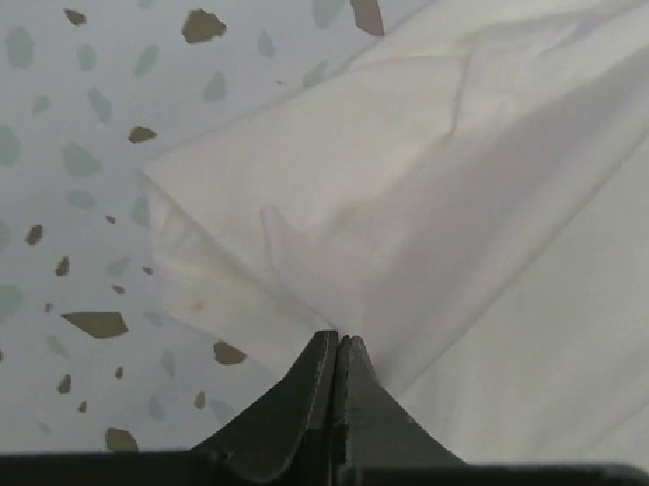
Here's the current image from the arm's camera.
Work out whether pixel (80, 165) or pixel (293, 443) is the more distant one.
pixel (80, 165)
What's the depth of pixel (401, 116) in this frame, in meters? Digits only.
0.240
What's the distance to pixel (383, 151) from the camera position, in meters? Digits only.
0.242
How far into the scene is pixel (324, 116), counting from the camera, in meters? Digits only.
0.244
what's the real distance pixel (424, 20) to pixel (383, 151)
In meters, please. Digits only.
0.059
